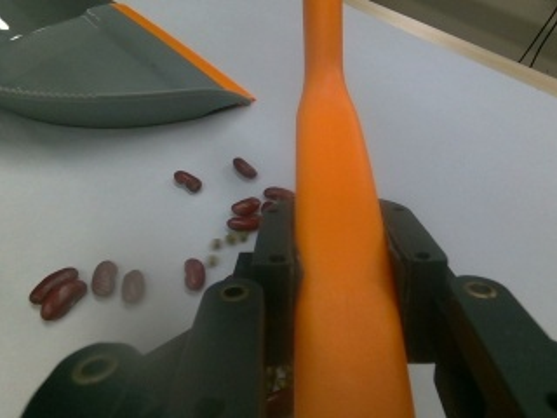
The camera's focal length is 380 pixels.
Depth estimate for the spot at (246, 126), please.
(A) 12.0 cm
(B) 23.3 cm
B
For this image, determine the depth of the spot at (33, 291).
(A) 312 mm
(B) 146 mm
B
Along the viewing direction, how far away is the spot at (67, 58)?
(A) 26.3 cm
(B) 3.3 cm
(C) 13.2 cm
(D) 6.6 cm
A
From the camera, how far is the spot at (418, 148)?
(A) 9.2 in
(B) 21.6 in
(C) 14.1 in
A
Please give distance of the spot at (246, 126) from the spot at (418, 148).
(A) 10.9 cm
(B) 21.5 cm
A
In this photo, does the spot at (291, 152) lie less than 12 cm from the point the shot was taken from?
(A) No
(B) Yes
A
